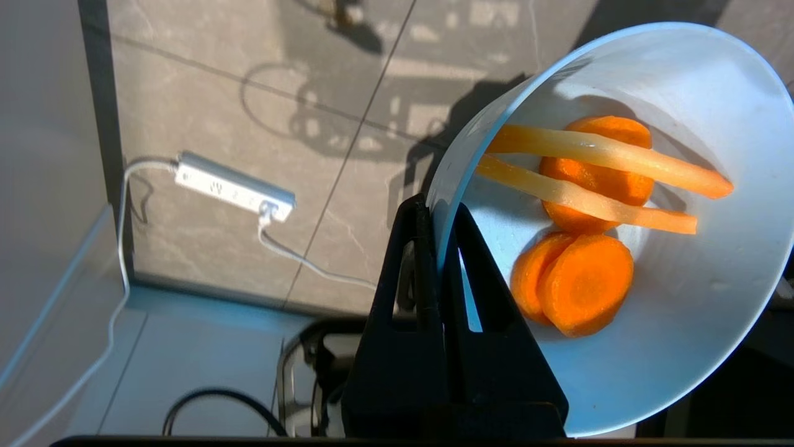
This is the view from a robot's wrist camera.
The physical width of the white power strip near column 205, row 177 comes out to 0.07 metres.
